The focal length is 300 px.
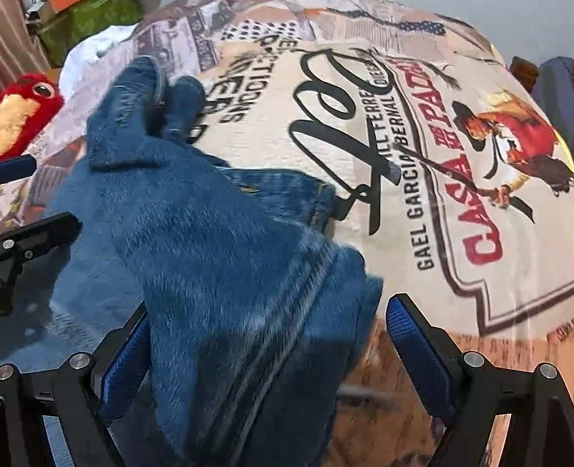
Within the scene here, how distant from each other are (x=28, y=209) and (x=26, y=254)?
271 mm

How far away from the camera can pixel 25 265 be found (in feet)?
0.450

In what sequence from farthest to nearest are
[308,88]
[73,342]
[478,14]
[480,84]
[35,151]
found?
[478,14], [35,151], [480,84], [308,88], [73,342]

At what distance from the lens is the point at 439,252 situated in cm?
18.6

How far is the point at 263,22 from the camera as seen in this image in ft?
1.203

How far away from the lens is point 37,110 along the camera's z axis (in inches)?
16.42

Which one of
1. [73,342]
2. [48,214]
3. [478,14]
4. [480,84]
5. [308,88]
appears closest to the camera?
[73,342]

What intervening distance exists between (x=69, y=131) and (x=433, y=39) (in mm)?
591

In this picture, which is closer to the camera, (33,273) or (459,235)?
(33,273)

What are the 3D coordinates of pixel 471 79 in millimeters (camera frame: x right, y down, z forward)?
(232, -184, 282)

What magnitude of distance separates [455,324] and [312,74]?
0.237 metres

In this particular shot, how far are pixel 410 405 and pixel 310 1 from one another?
1.742 feet

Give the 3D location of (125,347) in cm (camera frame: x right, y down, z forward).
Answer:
(-5.0, 3.7, 8.0)

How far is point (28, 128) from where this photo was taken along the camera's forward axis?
1.332ft

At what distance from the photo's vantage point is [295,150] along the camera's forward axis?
20.8 cm

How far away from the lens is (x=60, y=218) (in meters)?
0.134

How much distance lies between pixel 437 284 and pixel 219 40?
1.422 feet

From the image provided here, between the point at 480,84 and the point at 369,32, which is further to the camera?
the point at 369,32

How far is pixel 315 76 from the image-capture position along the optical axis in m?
0.245

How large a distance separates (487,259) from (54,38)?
71.77 inches

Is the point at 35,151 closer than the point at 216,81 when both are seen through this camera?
No

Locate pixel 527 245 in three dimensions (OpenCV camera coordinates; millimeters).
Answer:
(194, 13, 183)

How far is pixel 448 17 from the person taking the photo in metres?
0.401
